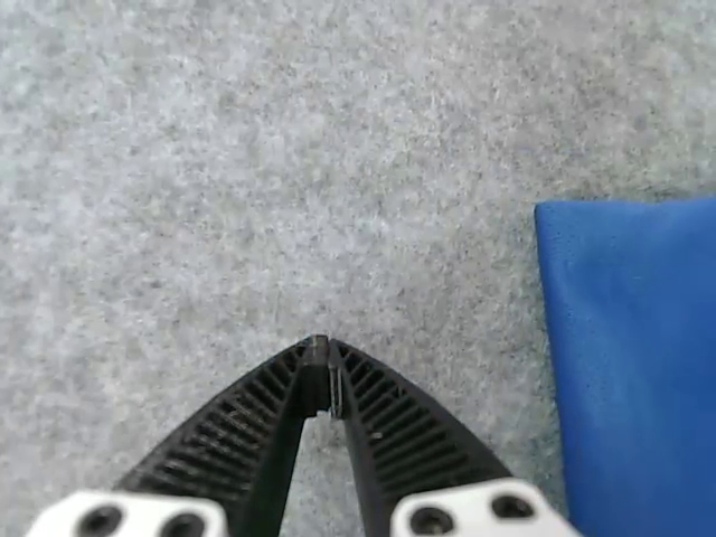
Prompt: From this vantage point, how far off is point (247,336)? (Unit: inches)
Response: 5.4 in

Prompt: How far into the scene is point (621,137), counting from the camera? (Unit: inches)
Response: 5.9 in

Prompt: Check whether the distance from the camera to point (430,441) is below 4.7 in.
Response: Yes

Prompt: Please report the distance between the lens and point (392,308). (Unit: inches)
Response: 5.6 in

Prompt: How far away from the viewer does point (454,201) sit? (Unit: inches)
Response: 5.7 in

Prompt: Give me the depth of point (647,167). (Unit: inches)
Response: 5.9 in

